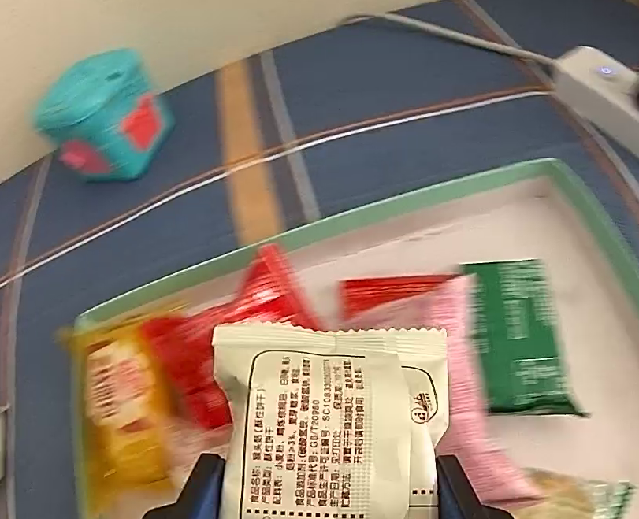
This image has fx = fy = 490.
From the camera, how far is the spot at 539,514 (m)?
about 0.156m
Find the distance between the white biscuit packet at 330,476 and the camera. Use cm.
about 10.0cm
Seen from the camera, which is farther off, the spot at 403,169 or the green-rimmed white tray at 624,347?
the spot at 403,169
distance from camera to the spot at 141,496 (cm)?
about 21.6cm
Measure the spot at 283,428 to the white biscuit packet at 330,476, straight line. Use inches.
about 0.6in
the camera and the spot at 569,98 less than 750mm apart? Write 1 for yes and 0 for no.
1
